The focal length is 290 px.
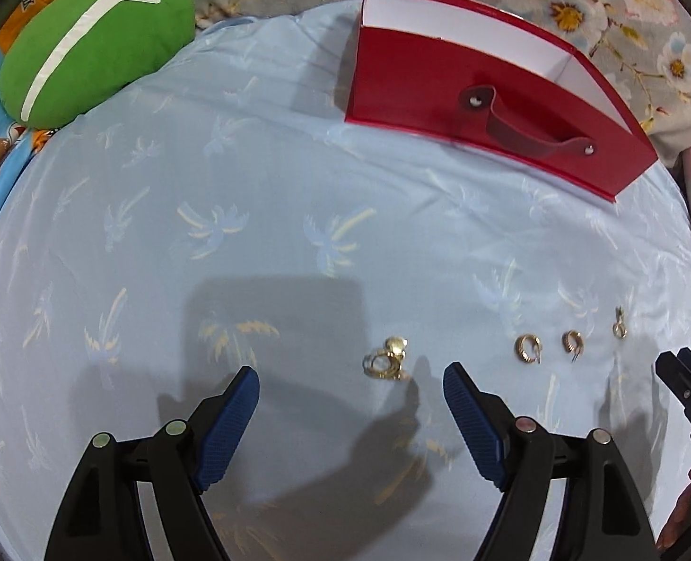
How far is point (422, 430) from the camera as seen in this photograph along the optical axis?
12.4 cm

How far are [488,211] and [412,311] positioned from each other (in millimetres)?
101

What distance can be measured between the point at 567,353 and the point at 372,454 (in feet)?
0.459

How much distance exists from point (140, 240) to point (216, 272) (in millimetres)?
67

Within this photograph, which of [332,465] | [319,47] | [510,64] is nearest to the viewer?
[332,465]

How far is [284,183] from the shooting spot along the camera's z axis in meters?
0.182

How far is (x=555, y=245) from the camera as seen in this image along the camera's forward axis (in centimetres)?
18.3

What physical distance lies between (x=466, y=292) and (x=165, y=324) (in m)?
0.170

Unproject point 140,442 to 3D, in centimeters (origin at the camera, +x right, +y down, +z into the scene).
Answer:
(-6.5, 5.0, 6.4)

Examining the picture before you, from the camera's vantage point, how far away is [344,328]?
14.4 cm

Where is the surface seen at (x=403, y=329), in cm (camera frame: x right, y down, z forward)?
(3.0, 2.5, 14.6)

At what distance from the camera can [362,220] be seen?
17.3 cm

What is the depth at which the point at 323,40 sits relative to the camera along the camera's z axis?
0.283 m

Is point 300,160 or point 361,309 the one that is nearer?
point 361,309

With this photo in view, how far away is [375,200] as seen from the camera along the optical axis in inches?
7.13

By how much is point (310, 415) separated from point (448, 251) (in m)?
0.121

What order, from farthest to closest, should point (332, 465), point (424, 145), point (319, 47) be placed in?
point (319, 47)
point (424, 145)
point (332, 465)

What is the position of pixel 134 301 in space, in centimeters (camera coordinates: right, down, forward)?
(-12.4, 1.2, 13.8)

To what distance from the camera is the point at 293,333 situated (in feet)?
0.460

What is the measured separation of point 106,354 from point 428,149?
267 millimetres

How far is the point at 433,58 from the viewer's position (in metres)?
0.155

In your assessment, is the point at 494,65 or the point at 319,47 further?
the point at 319,47

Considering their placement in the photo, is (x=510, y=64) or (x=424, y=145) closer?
(x=510, y=64)
